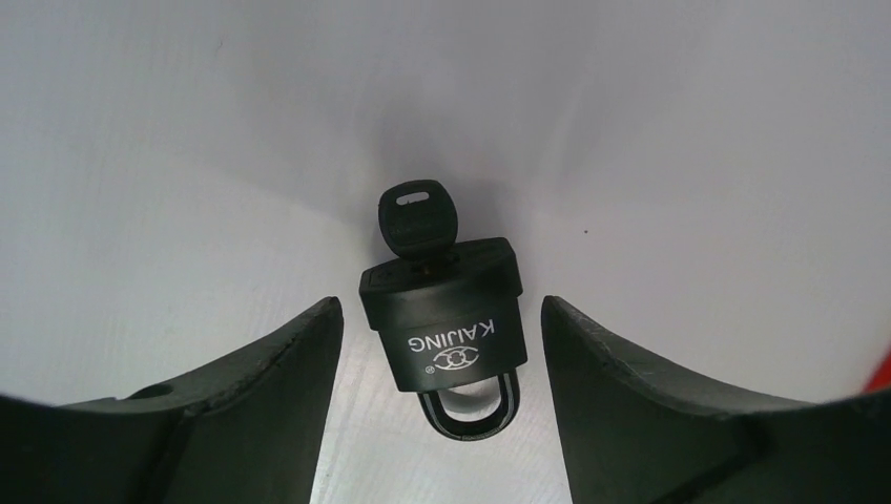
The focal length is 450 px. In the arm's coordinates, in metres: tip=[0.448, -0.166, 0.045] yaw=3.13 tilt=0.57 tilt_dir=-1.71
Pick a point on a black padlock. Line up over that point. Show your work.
Black padlock: pixel (440, 294)
Where the gripper would land: (440, 300)
Gap right in the picture ≈ 0.000 m
Gap up in the picture ≈ 0.002 m
Picture right, in the arm's axes = (cos(yaw), sin(yaw)) = (cos(3.13), sin(3.13)) = (-1.000, 0.012)
Picture up, in the arm's axes = (-sin(yaw), cos(yaw)) = (-0.012, -1.000)
Move = gap right × picture right + gap up × picture up = 0.000 × (-1.000, 0.012) + 0.002 × (-0.012, -1.000) = (0.000, -0.002) m
New position = tip + move = (0.448, -0.166) + (0.000, -0.002) = (0.448, -0.168) m
Distance to move = √(0.000² + (-0.002)²) = 0.002 m
Lined up before moving (within 0.02 m)? 0.002 < 0.02, so yes
